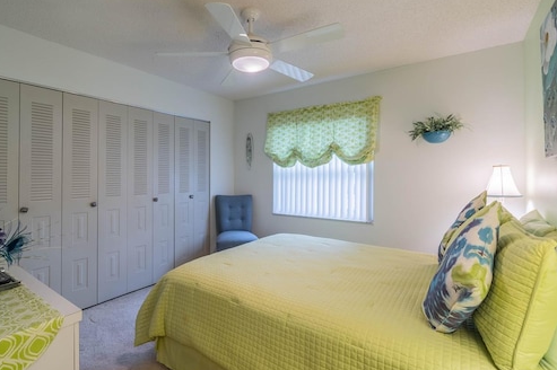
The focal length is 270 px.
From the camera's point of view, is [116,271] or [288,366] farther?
[116,271]

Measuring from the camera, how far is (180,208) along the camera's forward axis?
3.50 meters

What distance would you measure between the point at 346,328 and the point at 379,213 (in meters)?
2.20

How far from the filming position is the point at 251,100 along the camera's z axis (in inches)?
162

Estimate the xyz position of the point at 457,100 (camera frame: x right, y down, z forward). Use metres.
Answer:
(1.75, -0.85, 2.81)

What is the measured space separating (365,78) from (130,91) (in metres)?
2.70

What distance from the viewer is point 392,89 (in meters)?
3.10

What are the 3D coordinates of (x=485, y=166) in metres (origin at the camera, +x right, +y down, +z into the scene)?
(1.94, -0.19, 2.74)

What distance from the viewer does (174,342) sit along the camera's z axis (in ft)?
5.84

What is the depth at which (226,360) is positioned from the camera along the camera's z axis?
4.81 ft

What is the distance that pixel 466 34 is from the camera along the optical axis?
2.36 metres

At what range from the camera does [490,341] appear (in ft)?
3.43

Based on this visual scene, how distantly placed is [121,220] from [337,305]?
2.48 metres

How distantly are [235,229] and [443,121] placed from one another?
2.83 m

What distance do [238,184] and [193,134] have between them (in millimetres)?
1105

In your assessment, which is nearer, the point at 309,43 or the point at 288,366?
the point at 288,366

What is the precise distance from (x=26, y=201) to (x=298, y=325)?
8.08 feet

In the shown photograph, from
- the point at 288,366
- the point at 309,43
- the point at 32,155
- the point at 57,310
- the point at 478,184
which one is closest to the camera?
the point at 57,310

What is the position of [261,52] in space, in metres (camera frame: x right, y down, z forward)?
(-0.12, -0.89, 1.77)

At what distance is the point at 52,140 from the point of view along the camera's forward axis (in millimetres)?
2304

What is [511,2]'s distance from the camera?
6.33 feet

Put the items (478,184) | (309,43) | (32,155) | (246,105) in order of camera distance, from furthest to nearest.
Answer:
1. (246,105)
2. (478,184)
3. (32,155)
4. (309,43)

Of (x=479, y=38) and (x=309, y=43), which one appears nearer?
(x=309, y=43)
